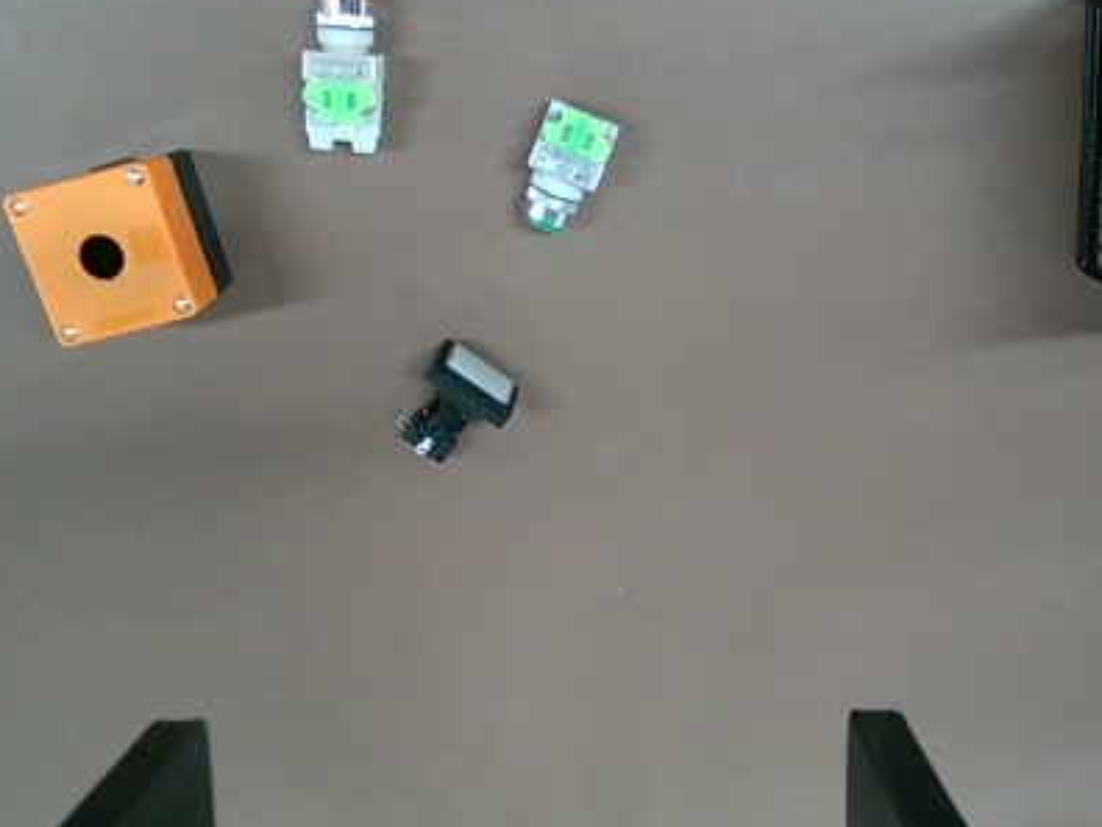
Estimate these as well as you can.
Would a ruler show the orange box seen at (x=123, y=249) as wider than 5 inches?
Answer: No
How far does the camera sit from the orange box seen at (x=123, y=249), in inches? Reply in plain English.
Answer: From the viewpoint of this photo, the orange box seen at (x=123, y=249) is 20.4 inches away.
